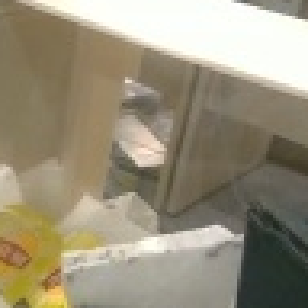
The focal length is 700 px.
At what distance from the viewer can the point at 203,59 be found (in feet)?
0.59

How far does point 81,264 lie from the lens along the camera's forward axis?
15.1cm

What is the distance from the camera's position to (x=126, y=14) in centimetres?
20.8

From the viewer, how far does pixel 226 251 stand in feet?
0.47

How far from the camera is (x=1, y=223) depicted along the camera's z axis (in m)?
0.18

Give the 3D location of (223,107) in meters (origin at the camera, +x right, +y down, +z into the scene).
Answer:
(0.019, -0.013, 0.216)

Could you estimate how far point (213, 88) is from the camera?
0.22 metres

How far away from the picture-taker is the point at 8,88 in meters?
0.22

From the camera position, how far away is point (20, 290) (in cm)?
19.5

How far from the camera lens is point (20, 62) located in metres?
0.23
